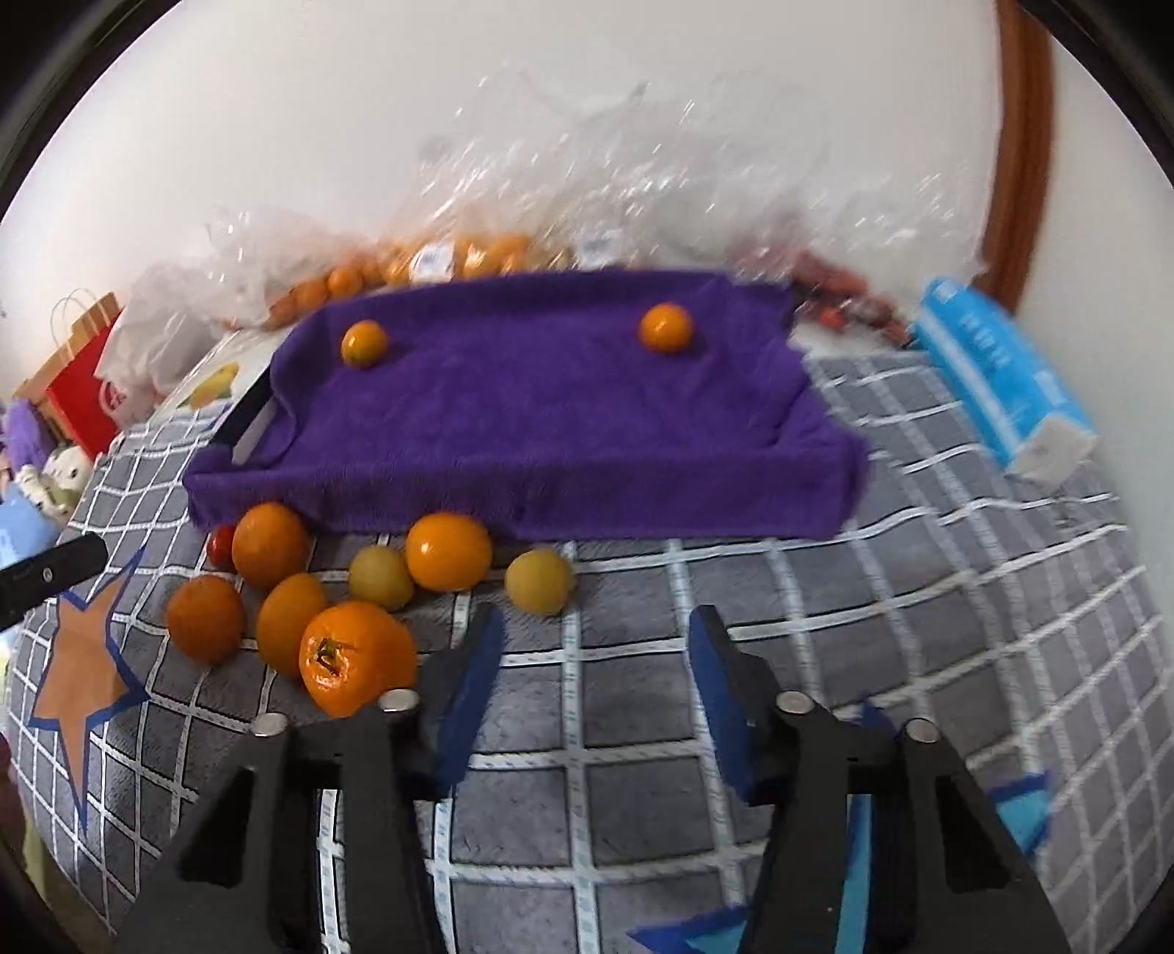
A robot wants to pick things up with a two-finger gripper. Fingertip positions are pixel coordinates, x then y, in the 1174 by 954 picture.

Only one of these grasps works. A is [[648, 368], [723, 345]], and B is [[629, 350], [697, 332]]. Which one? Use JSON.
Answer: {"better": "B", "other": "slips"}

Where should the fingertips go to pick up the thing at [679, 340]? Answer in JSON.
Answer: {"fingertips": [[616, 329], [718, 354]]}

